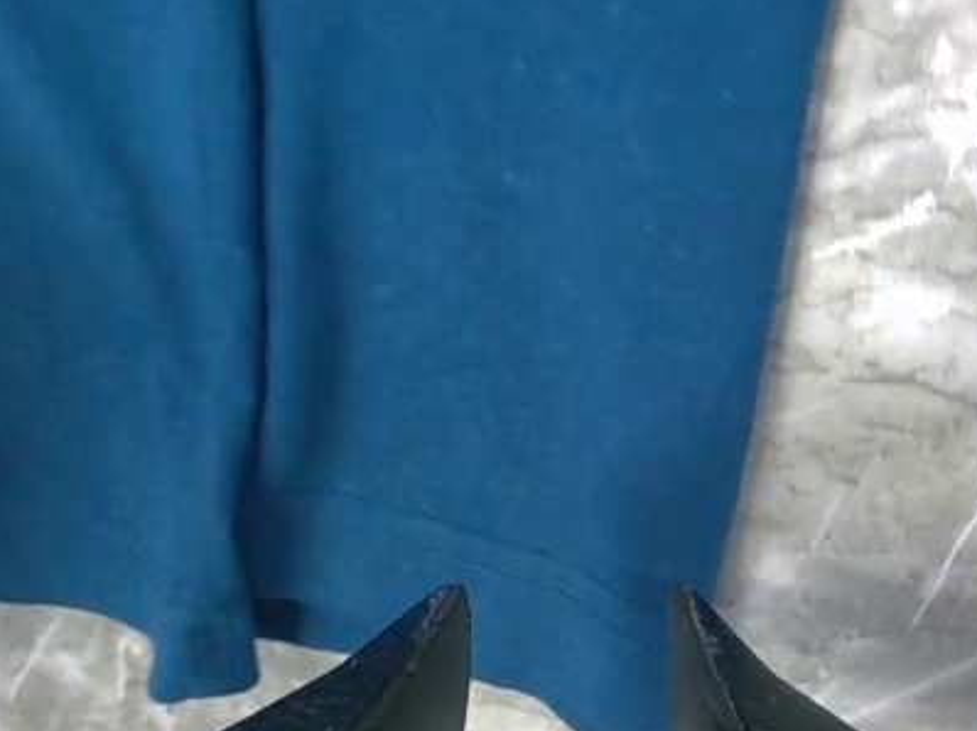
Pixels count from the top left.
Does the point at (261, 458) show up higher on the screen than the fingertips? Yes.
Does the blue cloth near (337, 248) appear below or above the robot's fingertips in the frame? In the frame, the blue cloth near (337, 248) is above the robot's fingertips.
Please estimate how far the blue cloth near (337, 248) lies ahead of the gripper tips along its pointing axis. It's 7.7 cm.
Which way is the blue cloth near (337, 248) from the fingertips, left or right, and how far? Probably 4.7 cm to the left.
